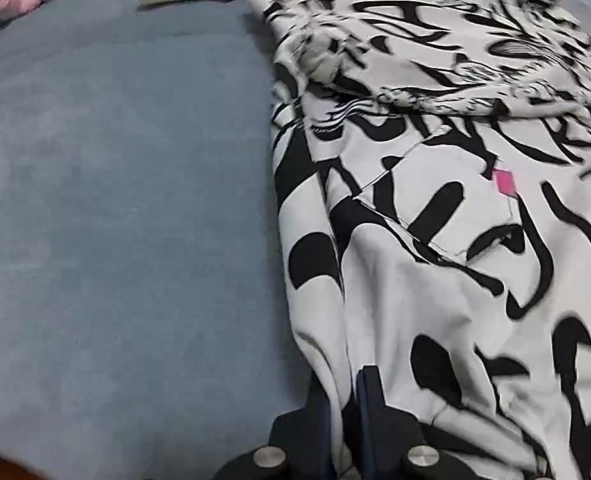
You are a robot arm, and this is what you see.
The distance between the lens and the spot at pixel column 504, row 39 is 35.9 centimeters.
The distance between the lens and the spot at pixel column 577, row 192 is 23.6 centimeters.
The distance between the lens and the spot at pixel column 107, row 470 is 15.0 centimeters.
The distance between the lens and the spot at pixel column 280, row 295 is 19.7 centimeters.
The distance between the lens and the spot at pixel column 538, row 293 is 18.8 centimeters.
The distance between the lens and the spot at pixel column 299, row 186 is 20.0 centimeters.
